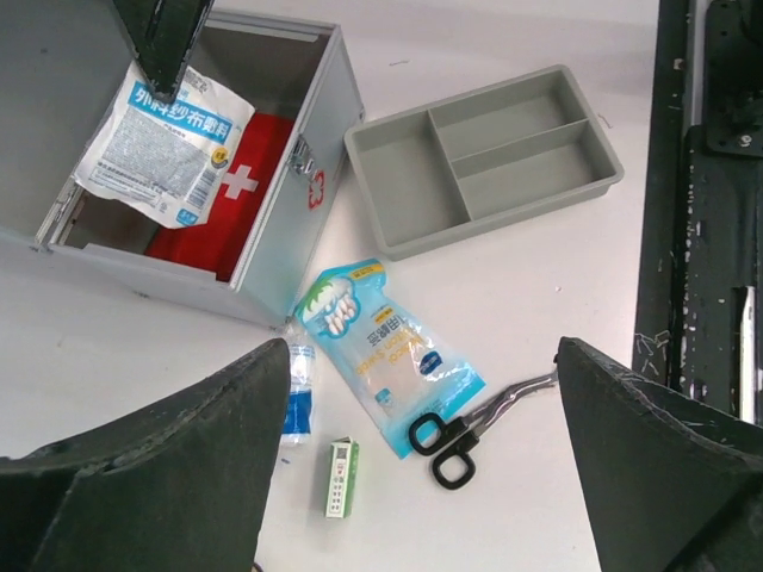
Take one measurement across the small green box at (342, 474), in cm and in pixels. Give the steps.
Real span ≈ 5.8 cm
Edges: (339, 517), (345, 438)
Span in the image = sqrt((345 - 339)^2 + (517 - 438)^2) = 79 px
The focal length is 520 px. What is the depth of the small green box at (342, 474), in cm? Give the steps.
Distance = focal length * real span / span in the image = 520 * 5.8 / 79 = 38.2 cm
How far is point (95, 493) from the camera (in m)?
0.06
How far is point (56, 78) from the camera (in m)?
0.45
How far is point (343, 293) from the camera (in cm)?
46.0
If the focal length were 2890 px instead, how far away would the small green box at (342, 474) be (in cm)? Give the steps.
Distance = focal length * real span / span in the image = 2890 * 5.8 / 79 = 212.2 cm
